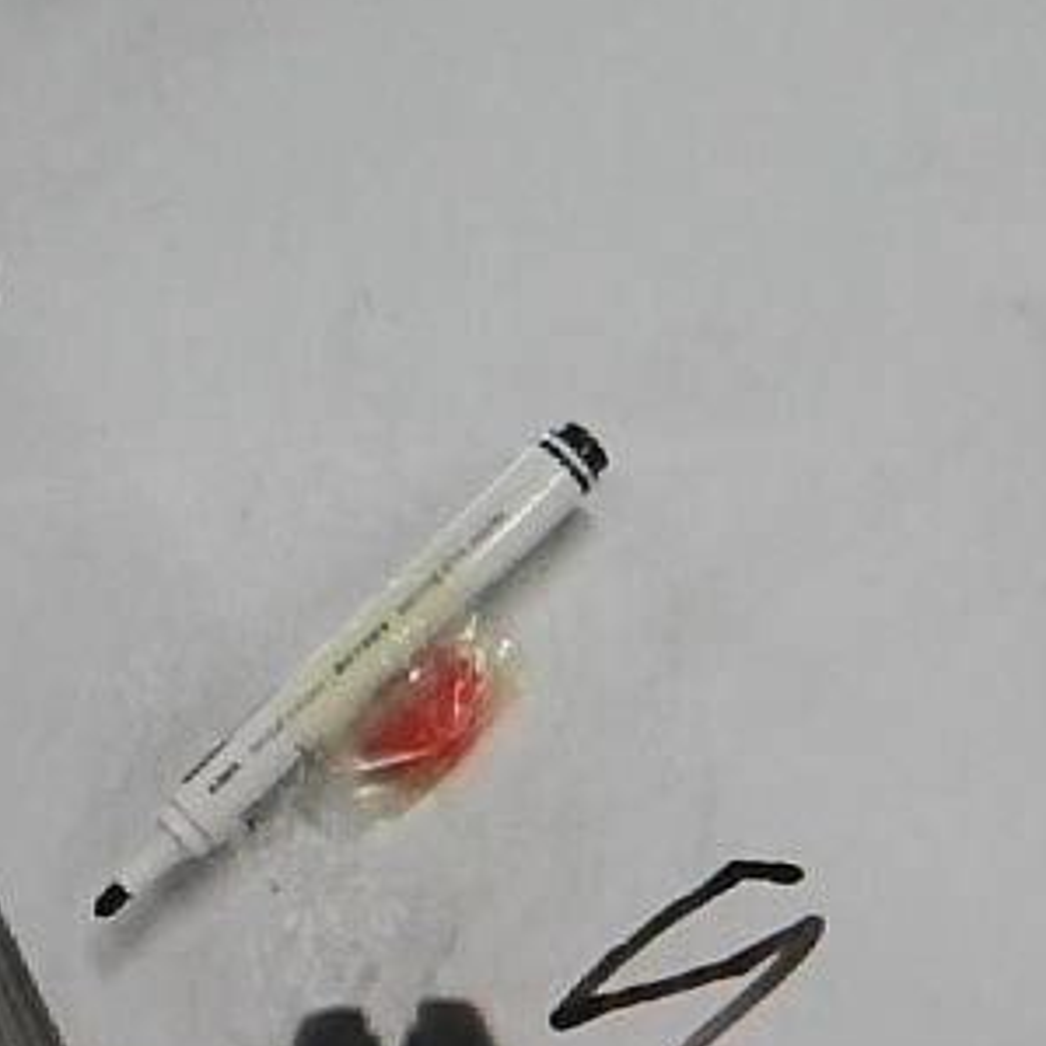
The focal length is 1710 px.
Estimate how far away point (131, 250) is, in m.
0.479
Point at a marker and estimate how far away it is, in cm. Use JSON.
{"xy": [502, 526], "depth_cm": 35.6}
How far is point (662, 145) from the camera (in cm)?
41.1
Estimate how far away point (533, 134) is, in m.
0.433
